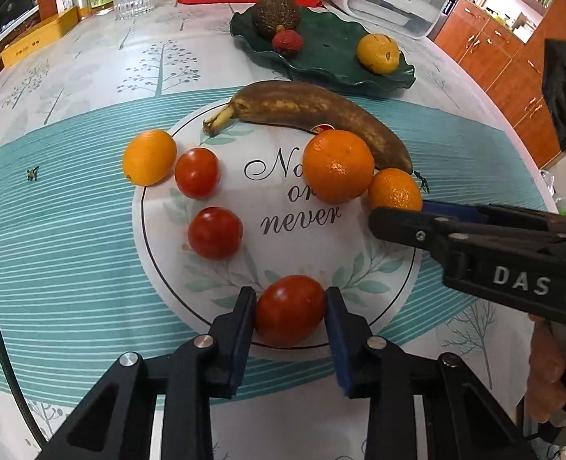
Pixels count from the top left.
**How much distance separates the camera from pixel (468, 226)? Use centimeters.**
~8.3cm

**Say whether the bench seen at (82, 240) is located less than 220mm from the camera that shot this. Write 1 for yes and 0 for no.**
1

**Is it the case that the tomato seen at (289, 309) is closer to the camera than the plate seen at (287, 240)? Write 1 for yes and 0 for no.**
1

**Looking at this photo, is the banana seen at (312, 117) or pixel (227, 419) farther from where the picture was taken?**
the banana seen at (312, 117)

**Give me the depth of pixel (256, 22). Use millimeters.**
~216mm

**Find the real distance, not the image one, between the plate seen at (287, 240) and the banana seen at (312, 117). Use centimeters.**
~9.0cm

